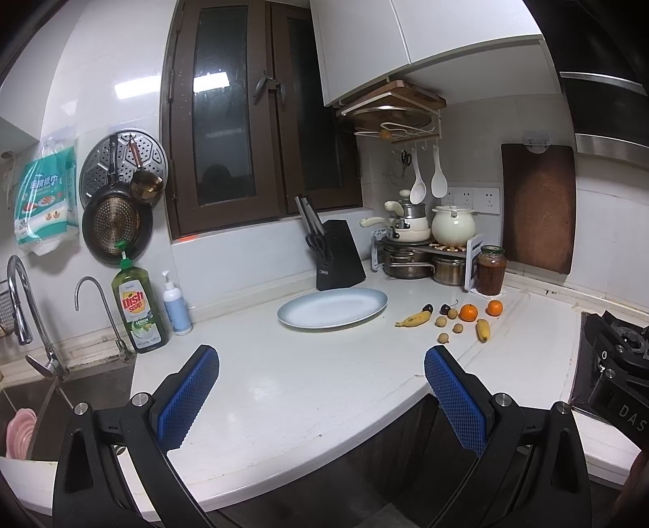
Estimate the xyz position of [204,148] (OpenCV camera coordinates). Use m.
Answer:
(-0.370, -0.402, 0.653)

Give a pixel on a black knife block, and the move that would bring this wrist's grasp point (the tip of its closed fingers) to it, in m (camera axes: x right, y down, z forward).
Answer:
(339, 262), offset (0.058, -0.077, 0.683)

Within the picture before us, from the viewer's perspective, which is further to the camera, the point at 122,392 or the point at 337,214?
the point at 337,214

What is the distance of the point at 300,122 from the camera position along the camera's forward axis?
0.816 meters

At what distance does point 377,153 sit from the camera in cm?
93.7

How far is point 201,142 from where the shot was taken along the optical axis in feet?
2.112

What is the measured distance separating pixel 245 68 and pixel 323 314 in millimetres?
879

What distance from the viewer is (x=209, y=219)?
2.348 feet

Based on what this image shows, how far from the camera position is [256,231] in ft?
2.501

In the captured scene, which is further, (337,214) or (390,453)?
(337,214)

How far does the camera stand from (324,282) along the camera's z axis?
83.7 centimetres

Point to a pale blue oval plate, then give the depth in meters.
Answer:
(333, 310), 0.706 meters

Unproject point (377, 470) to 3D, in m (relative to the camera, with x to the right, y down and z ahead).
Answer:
(0.131, 0.451, 0.439)

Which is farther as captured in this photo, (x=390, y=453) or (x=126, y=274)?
(x=126, y=274)

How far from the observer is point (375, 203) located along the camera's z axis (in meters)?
0.997

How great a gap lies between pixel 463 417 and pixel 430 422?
1.568 feet

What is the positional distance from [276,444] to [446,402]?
0.307 m

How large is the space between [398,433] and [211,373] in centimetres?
46.7

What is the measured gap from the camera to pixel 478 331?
478 mm
